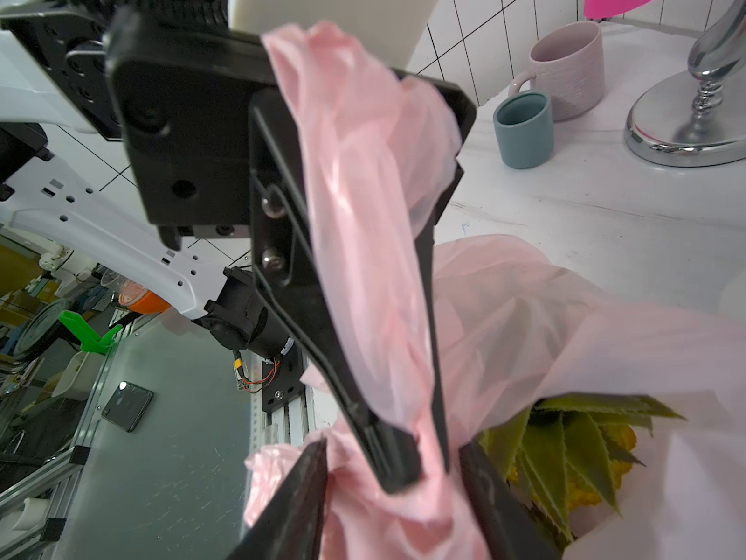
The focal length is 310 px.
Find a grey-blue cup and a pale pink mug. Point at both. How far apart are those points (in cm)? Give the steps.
Grey-blue cup: at (523, 113), depth: about 45.3 cm
Pale pink mug: at (564, 73), depth: about 43.5 cm
Difference across the image: about 6.5 cm
Depth difference = 45.3 - 43.5 = 1.8 cm
Total distance = sqrt(difference across the image^2 + depth difference^2) = sqrt(6.5^2 + 1.8^2) = 6.7 cm
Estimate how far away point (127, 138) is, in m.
0.075
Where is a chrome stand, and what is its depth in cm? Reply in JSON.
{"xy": [741, 113], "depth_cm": 34.0}
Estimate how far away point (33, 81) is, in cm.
18.2
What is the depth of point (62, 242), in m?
0.303
